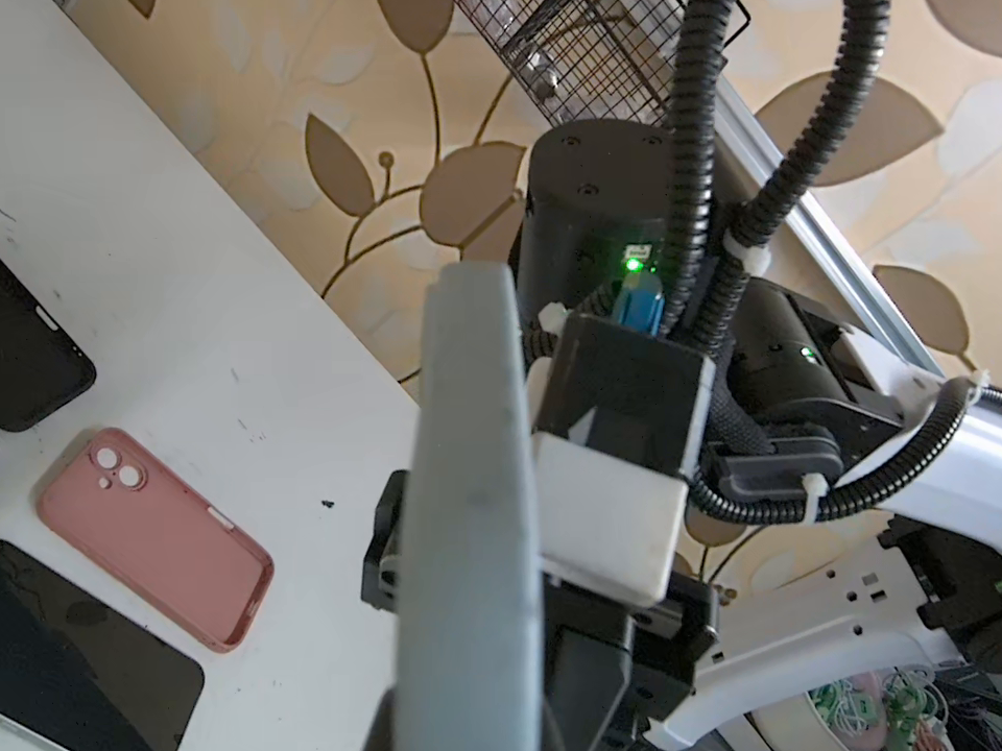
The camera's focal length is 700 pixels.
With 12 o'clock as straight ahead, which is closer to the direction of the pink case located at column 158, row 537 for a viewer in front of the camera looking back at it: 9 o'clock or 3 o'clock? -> 3 o'clock
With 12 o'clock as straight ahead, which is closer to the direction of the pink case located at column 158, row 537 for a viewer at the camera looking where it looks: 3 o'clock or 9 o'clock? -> 9 o'clock
